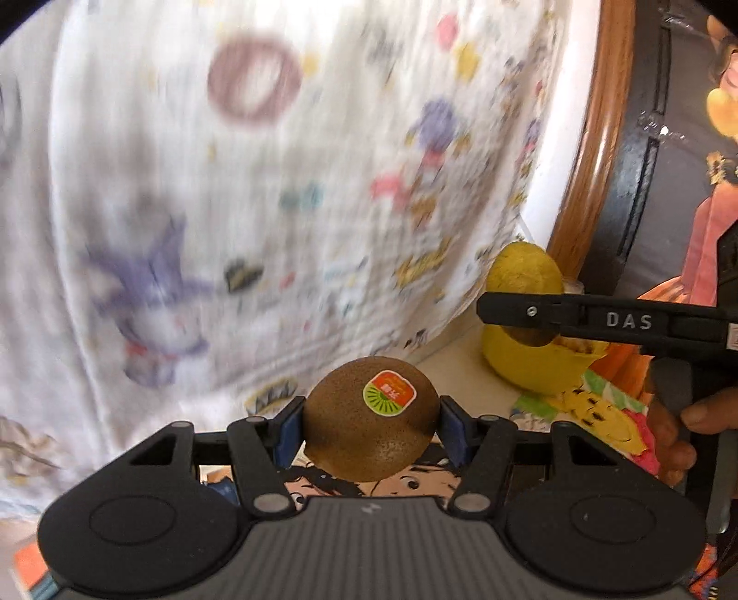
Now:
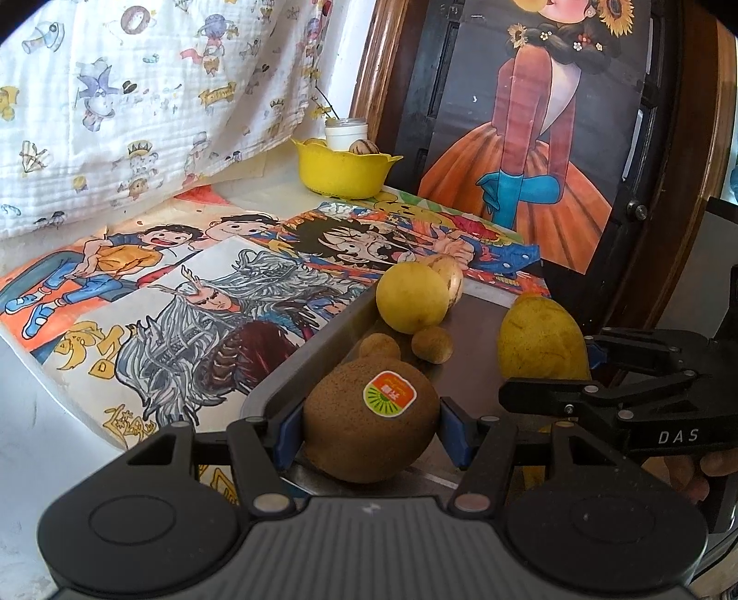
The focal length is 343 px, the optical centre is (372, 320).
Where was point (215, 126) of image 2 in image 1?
[408, 317]
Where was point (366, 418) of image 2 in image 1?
moved
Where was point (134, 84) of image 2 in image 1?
[256, 268]
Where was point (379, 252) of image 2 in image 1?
hidden
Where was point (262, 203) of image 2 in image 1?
hidden
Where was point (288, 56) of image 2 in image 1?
[505, 178]
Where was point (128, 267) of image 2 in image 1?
out of view
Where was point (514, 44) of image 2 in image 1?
[712, 179]
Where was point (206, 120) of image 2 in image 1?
[398, 313]
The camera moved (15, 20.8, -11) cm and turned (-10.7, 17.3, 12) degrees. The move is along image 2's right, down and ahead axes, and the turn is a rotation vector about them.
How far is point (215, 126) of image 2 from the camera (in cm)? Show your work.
Match in image 1: (408, 317)
Lens distortion: too large to triangulate
Depth ≈ 36.6 cm
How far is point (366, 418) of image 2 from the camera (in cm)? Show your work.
Match in image 1: it moved, so can't triangulate
Depth ≈ 11.7 cm
